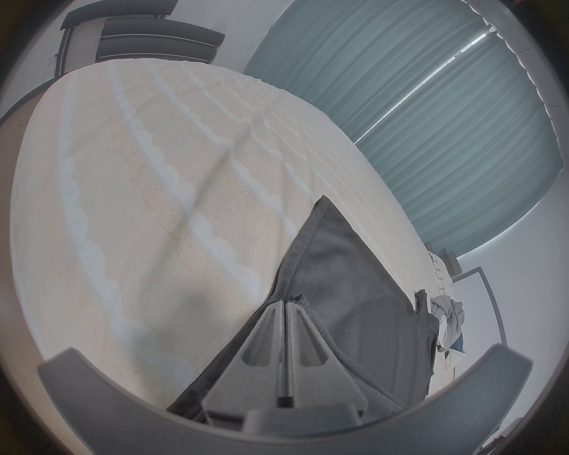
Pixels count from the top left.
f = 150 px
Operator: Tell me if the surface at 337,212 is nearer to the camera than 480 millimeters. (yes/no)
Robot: yes
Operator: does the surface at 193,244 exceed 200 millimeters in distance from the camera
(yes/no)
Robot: no
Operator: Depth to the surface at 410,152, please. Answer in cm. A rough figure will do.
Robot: It's 103 centimeters away.
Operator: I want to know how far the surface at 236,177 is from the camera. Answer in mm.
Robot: Around 151 millimeters.
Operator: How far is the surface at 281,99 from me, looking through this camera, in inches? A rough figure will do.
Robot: 18 inches or so.
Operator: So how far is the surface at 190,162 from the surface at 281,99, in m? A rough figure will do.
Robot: Approximately 0.52 meters.
